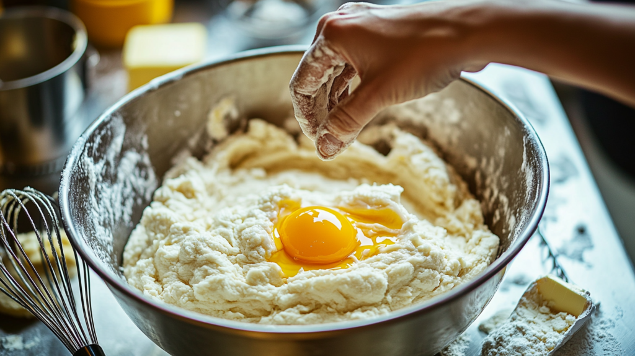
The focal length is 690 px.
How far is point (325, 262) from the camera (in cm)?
40.1
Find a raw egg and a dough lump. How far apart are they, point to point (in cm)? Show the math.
Raw egg: at (330, 236), depth: about 40.2 cm
Dough lump: at (242, 213), depth: about 42.4 cm
Offset across the image: about 5.5 cm
Depth offset = 42.4 - 40.2 = 2.2 cm
Straight-line distance = sqrt(offset across the image^2 + depth offset^2) = sqrt(5.5^2 + 2.2^2) = 5.9 cm
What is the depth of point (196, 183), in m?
0.459
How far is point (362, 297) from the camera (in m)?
0.366
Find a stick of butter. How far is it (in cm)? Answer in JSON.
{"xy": [161, 50], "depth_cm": 58.2}
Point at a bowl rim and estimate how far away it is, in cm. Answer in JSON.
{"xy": [291, 330], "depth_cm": 31.1}
